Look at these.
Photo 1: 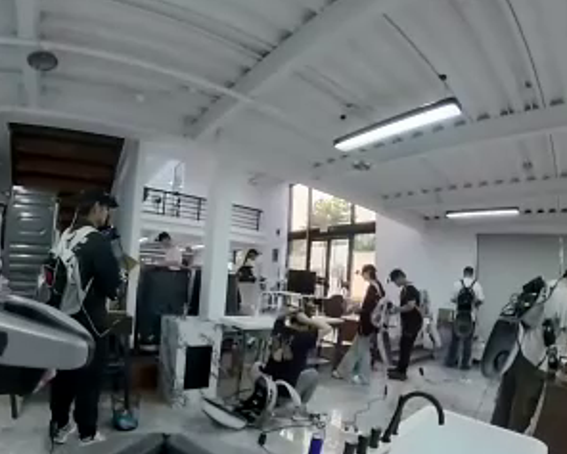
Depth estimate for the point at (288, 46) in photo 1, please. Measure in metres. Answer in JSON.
{"answer_m": 2.06}
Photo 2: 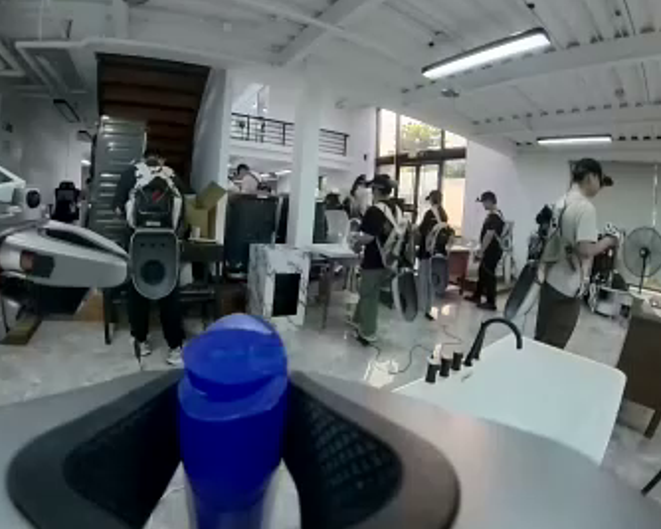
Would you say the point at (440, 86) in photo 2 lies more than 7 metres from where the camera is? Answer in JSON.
{"answer": false}
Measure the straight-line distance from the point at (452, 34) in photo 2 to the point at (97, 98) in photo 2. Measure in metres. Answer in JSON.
{"answer_m": 3.83}
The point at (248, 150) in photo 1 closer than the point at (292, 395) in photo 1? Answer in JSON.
{"answer": false}
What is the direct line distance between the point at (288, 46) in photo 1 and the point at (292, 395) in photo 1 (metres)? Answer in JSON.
{"answer_m": 2.66}
